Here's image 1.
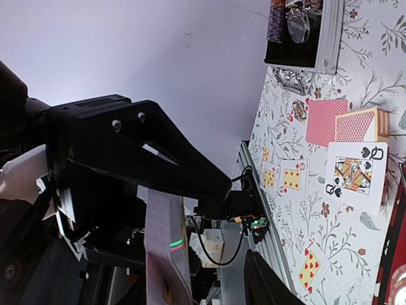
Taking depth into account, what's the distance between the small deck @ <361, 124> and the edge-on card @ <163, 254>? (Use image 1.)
20.4 cm
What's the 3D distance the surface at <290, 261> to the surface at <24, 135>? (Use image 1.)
38.4 cm
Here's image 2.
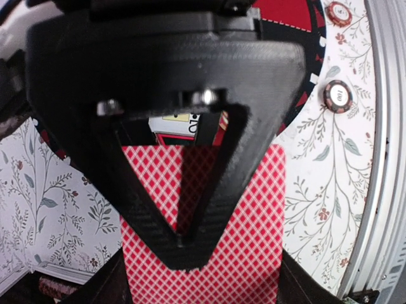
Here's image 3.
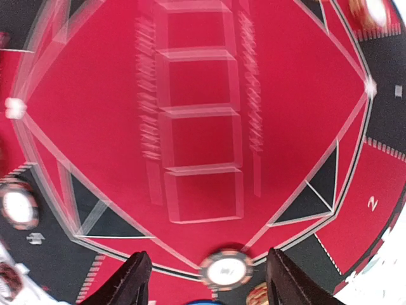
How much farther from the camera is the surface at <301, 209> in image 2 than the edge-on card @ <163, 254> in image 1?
17.3 cm
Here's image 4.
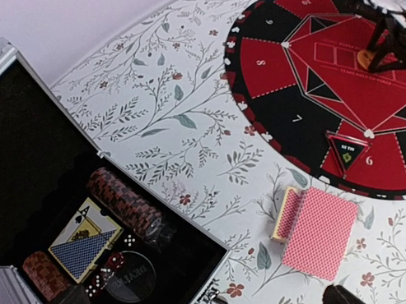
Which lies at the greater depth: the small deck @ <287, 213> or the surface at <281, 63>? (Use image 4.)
the surface at <281, 63>
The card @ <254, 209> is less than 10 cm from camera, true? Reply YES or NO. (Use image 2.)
YES
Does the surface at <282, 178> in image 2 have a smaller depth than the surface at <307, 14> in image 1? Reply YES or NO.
YES
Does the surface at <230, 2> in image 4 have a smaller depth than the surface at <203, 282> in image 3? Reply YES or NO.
NO
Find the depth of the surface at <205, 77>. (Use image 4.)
42.6 cm
